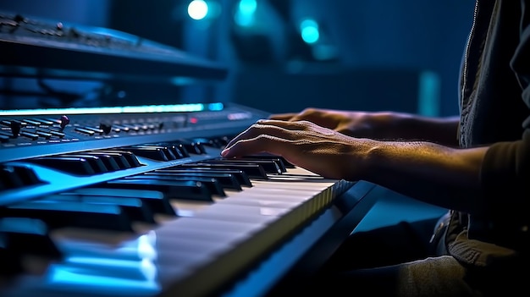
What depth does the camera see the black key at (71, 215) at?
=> ~586 mm.
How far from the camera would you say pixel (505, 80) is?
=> ~752 mm.
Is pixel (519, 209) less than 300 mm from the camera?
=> No.
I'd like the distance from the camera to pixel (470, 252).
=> ~765 mm.
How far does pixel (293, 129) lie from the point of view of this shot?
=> ~847 mm.
